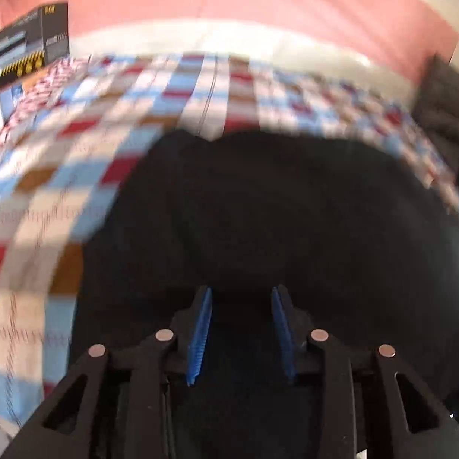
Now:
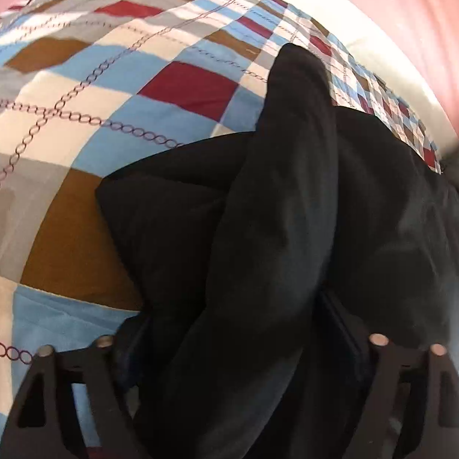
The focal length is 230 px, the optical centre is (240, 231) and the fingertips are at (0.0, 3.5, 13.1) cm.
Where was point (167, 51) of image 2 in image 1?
[108, 155]
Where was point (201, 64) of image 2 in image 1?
[132, 154]
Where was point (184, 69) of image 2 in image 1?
[122, 162]
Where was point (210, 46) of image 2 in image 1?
[138, 134]
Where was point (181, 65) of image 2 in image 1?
[119, 161]
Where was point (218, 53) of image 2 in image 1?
[144, 137]
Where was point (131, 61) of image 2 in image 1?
[88, 169]
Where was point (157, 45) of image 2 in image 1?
[101, 152]
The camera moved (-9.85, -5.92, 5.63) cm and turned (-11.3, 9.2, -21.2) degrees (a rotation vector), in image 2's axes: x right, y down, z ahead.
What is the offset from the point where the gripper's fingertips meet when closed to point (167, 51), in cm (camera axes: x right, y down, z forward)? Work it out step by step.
In image 1: (108, 155)
Lens distortion: too large to triangulate
Depth ≈ 16.4 cm
Right of the camera ≈ -7.1 cm
Down from the camera ≈ -17.6 cm
From the fingertips = (right, down, depth) - fingertips = (-7.1, -17.6, 16.4) - (0.0, 3.5, 13.1) = (-7.1, -21.1, 3.3) cm
Between the fingers? no
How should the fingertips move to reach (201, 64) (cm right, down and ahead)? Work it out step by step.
In image 1: (132, 154)
Lens distortion: too large to triangulate
Depth ≈ 18.1 cm
Right of the camera ≈ -3.8 cm
Down from the camera ≈ -16.6 cm
From the fingertips = (right, down, depth) - fingertips = (-3.8, -16.6, 18.1) - (0.0, 3.5, 13.1) = (-3.8, -20.1, 5.0) cm
Between the fingers? no
